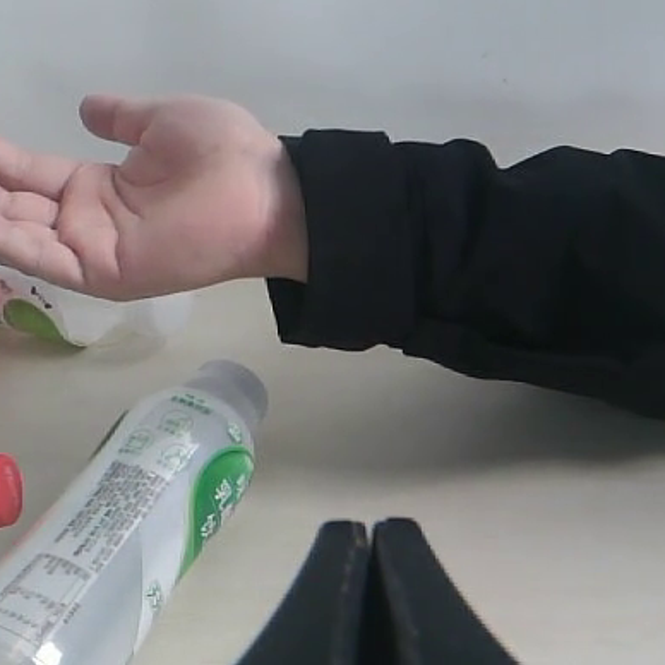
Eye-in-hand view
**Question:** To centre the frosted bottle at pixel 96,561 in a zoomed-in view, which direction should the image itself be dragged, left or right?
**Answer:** Right

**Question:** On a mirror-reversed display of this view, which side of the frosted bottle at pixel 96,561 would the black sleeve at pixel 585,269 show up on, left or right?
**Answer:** Left

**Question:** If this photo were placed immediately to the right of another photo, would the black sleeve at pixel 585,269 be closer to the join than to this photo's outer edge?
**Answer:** No

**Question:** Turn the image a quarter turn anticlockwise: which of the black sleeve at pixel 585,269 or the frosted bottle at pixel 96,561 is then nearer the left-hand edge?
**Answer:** The black sleeve

